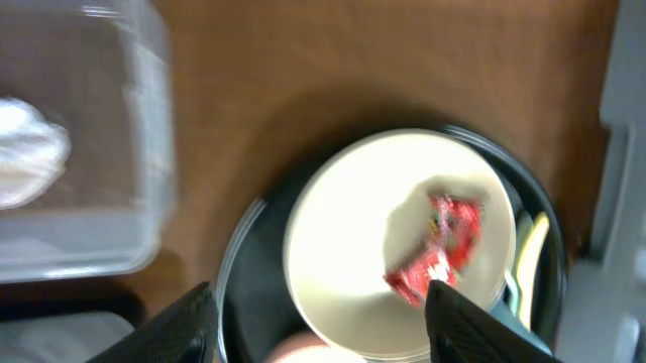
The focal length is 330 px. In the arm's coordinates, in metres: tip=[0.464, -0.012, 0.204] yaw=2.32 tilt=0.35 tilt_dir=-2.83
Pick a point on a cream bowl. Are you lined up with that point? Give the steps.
Cream bowl: at (353, 242)
Going straight down, the gripper lands at: (287, 187)
Offset right in the picture ≈ 0.064 m
Offset up in the picture ≈ -0.056 m
Picture right, in the arm's axes = (cos(yaw), sin(yaw)) = (cos(2.32), sin(2.32)) = (-0.681, 0.732)
Picture up, in the arm's axes = (-sin(yaw), cos(yaw)) = (-0.732, -0.681)
Move = offset right × picture right + offset up × picture up = 0.064 × (-0.681, 0.732) + (-0.056) × (-0.732, -0.681) = (-0.003, 0.085) m
Goal = tip + move = (0.464, -0.012) + (-0.003, 0.085) = (0.461, 0.073) m
Distance to move = √((-0.003)² + 0.085²) = 0.085 m
Lined up (within 0.02 m)? 0.085 ≥ 0.02, so no
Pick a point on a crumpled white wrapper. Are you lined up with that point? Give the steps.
Crumpled white wrapper: at (25, 151)
Going straight down, the gripper lands at: (287, 187)
Offset right in the picture ≈ -0.194 m
Offset up in the picture ≈ 0.033 m
Picture right, in the arm's axes = (cos(yaw), sin(yaw)) = (cos(2.32), sin(2.32)) = (-0.681, 0.732)
Picture up, in the arm's axes = (-sin(yaw), cos(yaw)) = (-0.732, -0.681)
Move = offset right × picture right + offset up × picture up = -0.194 × (-0.681, 0.732) + 0.033 × (-0.732, -0.681) = (0.108, -0.164) m
Goal = tip + move = (0.464, -0.012) + (0.108, -0.164) = (0.572, -0.176) m
Distance to move = √(0.108² + (-0.164)²) = 0.196 m
Lined up (within 0.02 m)? 0.196 ≥ 0.02, so no
